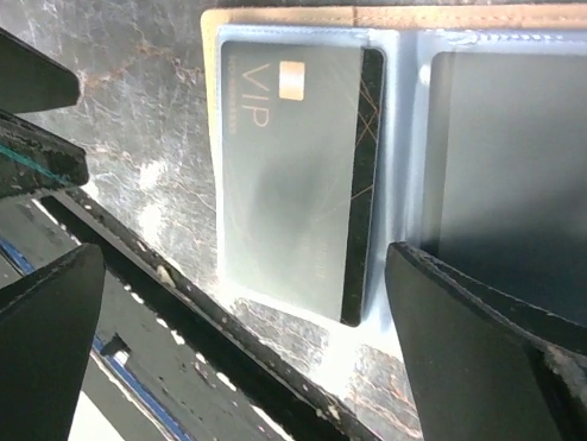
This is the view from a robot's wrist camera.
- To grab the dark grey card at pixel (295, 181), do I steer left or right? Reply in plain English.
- Right, no doubt.
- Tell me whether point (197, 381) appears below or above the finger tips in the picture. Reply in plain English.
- In the picture, point (197, 381) is below the finger tips.
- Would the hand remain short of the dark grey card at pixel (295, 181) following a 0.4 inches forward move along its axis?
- yes
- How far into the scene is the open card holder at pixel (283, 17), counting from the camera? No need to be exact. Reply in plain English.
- Depth: 6 inches.
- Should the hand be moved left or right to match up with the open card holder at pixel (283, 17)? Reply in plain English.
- For the open card holder at pixel (283, 17), it's right.
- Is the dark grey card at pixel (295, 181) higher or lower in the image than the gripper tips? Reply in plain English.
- In the image, the dark grey card at pixel (295, 181) appears higher than the gripper tips.
